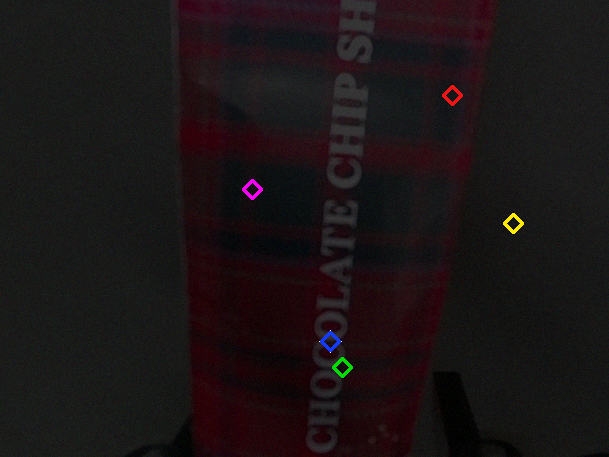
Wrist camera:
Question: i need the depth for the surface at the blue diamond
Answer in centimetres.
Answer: ~8.2 cm

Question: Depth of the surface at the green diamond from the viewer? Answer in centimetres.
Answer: ~8.4 cm

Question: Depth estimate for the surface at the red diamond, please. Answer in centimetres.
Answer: ~7.2 cm

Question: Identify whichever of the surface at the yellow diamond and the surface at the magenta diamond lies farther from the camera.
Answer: The surface at the yellow diamond

